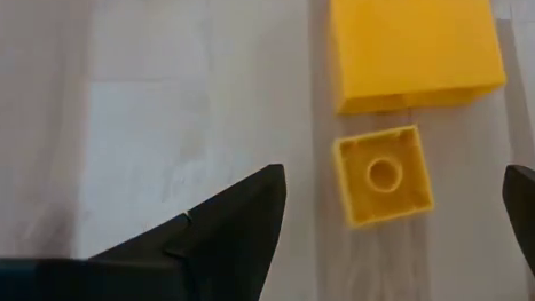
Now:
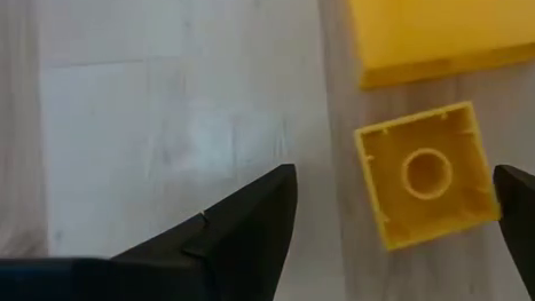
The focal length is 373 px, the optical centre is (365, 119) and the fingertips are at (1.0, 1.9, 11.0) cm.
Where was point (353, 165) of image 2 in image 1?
[329, 169]
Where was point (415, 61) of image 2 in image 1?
[379, 95]
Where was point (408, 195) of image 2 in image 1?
[370, 188]
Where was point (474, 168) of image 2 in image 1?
[418, 173]
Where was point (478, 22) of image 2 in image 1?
[422, 72]
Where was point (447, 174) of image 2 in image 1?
[398, 176]
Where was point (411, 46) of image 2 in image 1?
[377, 84]
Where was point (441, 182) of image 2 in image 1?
[394, 181]
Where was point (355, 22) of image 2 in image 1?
[340, 65]
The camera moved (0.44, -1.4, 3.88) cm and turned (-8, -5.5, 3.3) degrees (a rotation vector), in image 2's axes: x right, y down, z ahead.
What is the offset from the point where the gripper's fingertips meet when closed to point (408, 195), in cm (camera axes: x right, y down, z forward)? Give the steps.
Same point in image 1: (370, 188)
Lens distortion: small
With the camera's turn undone = (370, 188) rotated by (8, 5.5, -3.3) degrees = (408, 134)
Parallax in y = 134 - 195 = -61 px
Pixels from centre = 134 - 119 = 15 px
Depth = (focal length * move down - pixels from centre * move ahead) / parallax = (373 * (-1.4) - 15 * 3.88) / (-61) = (-522.2 - 58.2) / (-61) = -580.4 / (-61) = 9.5 cm
Right of the camera = (x - centre x) * depth / focal length = (408 - 365) * 9.5 / 373 = 1.1 cm
Down from the camera = (y - centre y) * depth / focal length = (195 - 119) * 9.5 / 373 = 1.9 cm
Offset = (right, down, depth) - fingertips = (1.1, 1.9, 9.5) - (1.0, 1.9, 11.0) = (0.1, 0.0, -1.5) cm
Between the fingers? yes
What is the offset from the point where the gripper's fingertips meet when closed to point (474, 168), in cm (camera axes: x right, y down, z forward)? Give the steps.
Same point in image 1: (418, 173)
Lens distortion: small
With the camera's turn undone = (418, 173) rotated by (8, 5.5, -3.3) degrees = (456, 117)
Parallax in y = 117 - 168 = -51 px
Pixels from centre = 117 - 119 = -2 px
Depth = (focal length * move down - pixels from centre * move ahead) / parallax = (373 * (-1.4) - (-2) * 3.88) / (-51) = (-522.2 - (-7.76)) / (-51) = -514.44 / (-51) = 10.1 cm
Right of the camera = (x - centre x) * depth / focal length = (474 - 365) * 10.1 / 373 = 3.0 cm
Down from the camera = (y - centre y) * depth / focal length = (168 - 119) * 10.1 / 373 = 1.3 cm
Offset = (right, down, depth) - fingertips = (3.0, 1.3, 10.1) - (1.0, 1.9, 11.0) = (2.0, -0.6, -0.9) cm
Between the fingers? yes
